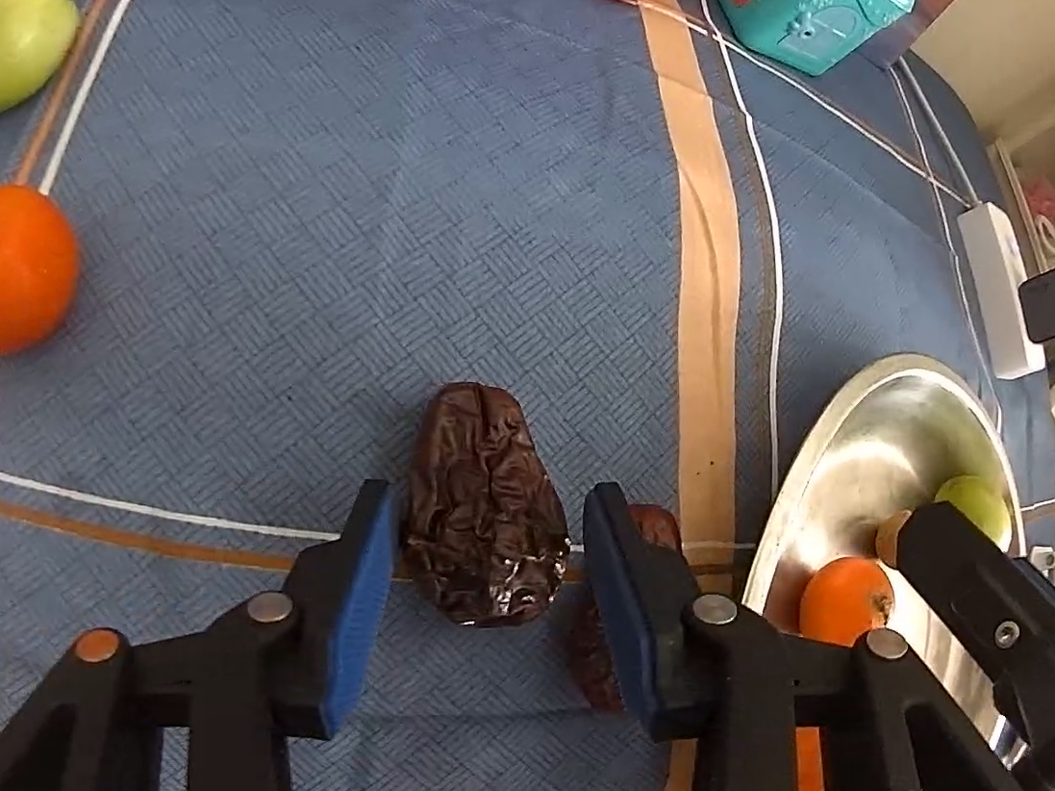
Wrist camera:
the dark wrinkled date near x=483, y=534 aperture needed: 3.4 centimeters.
